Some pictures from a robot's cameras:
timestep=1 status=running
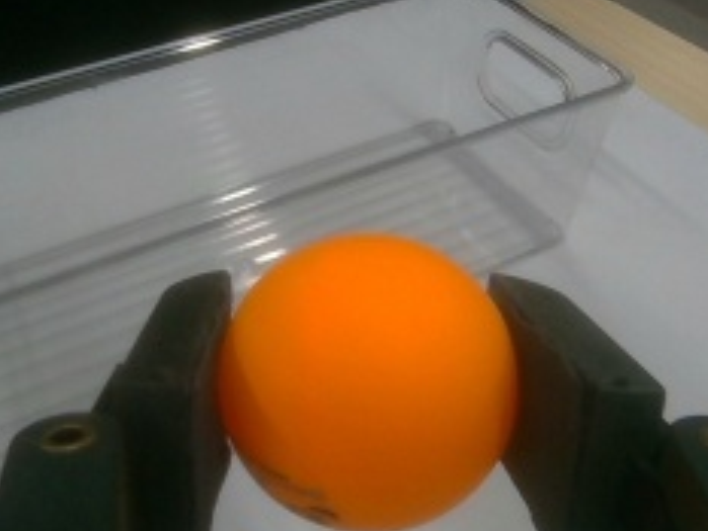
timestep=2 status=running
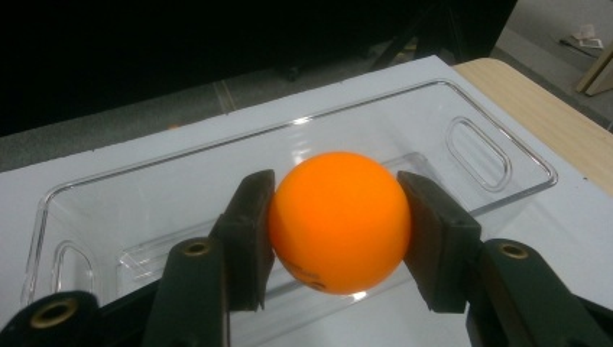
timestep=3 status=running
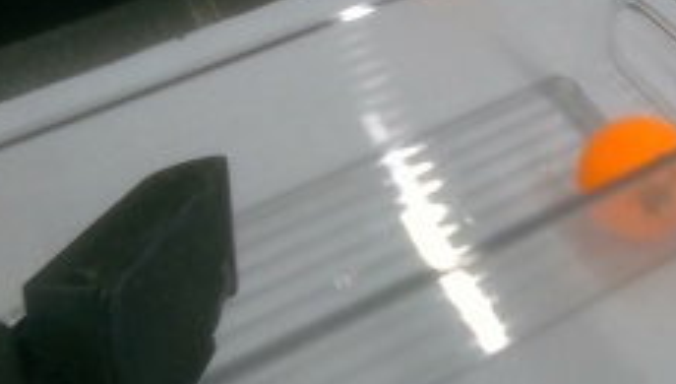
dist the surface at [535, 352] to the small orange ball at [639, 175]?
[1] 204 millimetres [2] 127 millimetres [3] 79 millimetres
[3] 79 millimetres
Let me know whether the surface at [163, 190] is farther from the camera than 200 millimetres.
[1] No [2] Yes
[1] No
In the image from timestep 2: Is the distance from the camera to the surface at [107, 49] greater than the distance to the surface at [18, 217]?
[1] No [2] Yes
[2] Yes
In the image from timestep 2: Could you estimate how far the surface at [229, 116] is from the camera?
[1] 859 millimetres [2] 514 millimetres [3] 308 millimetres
[3] 308 millimetres
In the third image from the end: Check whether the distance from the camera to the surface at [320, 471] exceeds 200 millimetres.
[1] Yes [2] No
[2] No
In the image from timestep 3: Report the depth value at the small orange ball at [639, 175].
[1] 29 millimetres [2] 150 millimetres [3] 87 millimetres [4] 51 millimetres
[2] 150 millimetres
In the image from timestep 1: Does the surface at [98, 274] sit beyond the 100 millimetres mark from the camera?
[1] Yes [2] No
[1] Yes
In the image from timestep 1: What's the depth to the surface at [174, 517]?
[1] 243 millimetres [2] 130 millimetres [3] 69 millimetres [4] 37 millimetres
[3] 69 millimetres
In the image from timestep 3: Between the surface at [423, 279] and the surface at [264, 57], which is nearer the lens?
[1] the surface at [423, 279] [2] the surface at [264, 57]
[1] the surface at [423, 279]
